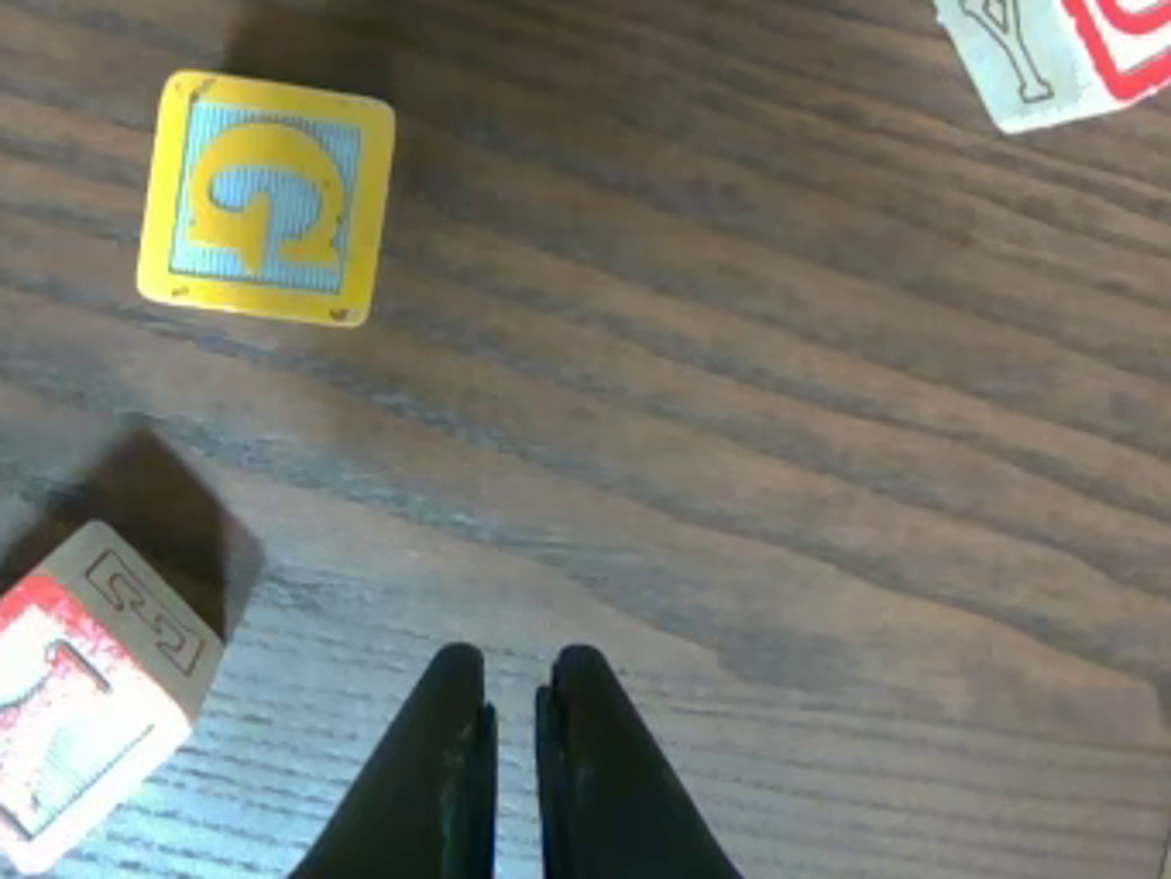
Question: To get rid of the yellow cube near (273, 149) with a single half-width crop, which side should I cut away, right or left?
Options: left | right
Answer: left

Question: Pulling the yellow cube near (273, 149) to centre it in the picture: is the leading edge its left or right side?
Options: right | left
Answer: right

